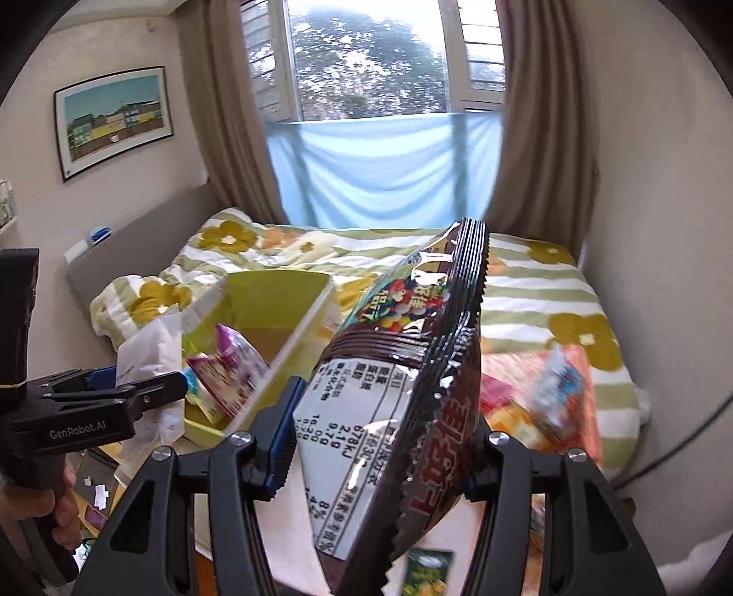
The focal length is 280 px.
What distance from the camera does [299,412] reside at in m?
0.088

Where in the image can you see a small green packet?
(426, 569)

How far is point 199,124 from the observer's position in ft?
3.966

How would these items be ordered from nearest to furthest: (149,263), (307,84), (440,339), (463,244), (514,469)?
(514,469) → (440,339) → (463,244) → (149,263) → (307,84)

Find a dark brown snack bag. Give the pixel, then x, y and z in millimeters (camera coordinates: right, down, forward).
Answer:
[412,413], at (13, 29, 77)

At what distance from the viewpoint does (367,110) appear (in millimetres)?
1253

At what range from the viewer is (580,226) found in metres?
1.029

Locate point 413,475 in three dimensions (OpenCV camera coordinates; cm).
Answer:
(1.3, 4.6, 6.9)

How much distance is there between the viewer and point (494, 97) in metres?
1.014

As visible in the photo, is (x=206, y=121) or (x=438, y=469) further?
(x=206, y=121)

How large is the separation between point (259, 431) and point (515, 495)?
81 mm

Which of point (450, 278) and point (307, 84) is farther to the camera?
point (307, 84)

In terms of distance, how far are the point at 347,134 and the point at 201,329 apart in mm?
1360

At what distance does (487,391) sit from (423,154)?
1.385 m

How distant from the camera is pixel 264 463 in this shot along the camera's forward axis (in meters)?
0.073

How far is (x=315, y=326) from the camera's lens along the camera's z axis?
0.389 meters

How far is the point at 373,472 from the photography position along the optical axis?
68 mm

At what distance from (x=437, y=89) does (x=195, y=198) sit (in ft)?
4.933

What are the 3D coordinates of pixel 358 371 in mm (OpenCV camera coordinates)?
(-3, 19, 90)

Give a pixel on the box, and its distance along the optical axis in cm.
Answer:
[275, 294], 51.9 cm
